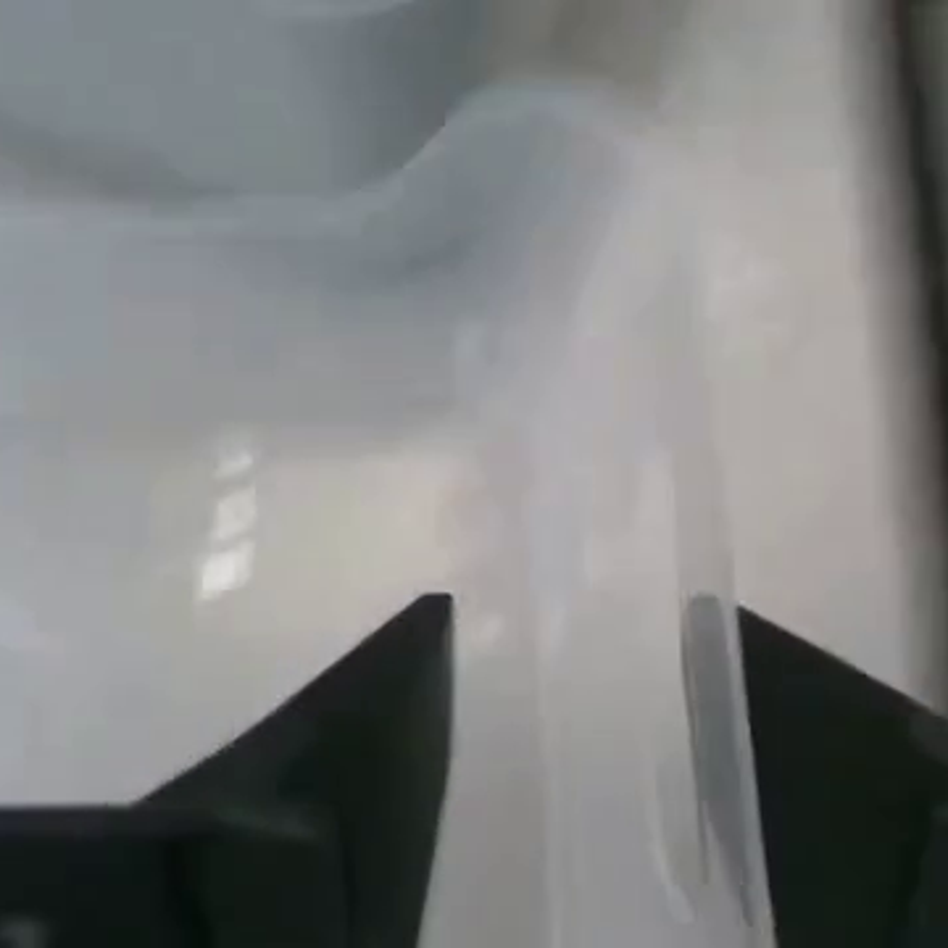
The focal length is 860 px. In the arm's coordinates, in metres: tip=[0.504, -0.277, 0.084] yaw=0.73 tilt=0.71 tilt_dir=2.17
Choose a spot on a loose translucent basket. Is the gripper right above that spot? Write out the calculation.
Loose translucent basket: at (172, 475)
Where the gripper would land: (511, 690)
Offset right in the image ≈ -0.070 m
Offset up in the image ≈ 0.042 m
Image right, in the arm's axes = (cos(yaw), sin(yaw)) = (cos(0.73), sin(0.73)) = (0.745, 0.667)
Image up, in the arm's axes = (-sin(yaw), cos(yaw)) = (-0.667, 0.745)
Move = offset right · image right + offset up · image up = -0.070 · (0.745, 0.667) + 0.042 · (-0.667, 0.745) = (-0.080, -0.015) m
Target = tip + move = (0.504, -0.277) + (-0.080, -0.015) = (0.424, -0.292) m
Length of the move = √((-0.080)² + (-0.015)²) = 0.081 m
Lined up (within 0.02 m)? 0.081 ≥ 0.02, so no
